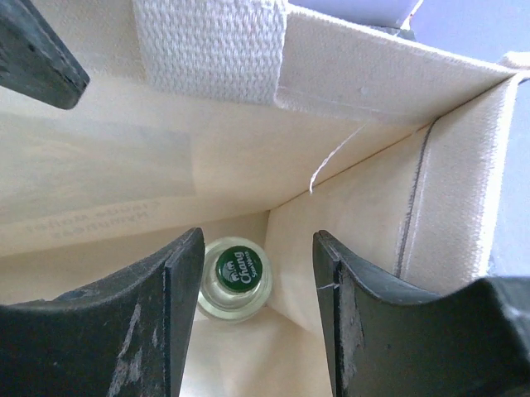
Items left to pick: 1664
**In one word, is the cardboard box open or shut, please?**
Open

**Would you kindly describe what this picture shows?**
A dark gripper reaches into a cardboard box, where a round, pale object with a green top sits near a corner.

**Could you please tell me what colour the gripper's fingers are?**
Black or dark grey

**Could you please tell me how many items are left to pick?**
There are 1664 items left to pick.

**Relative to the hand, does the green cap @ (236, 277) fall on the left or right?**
The green cap @ (236, 277)? left.

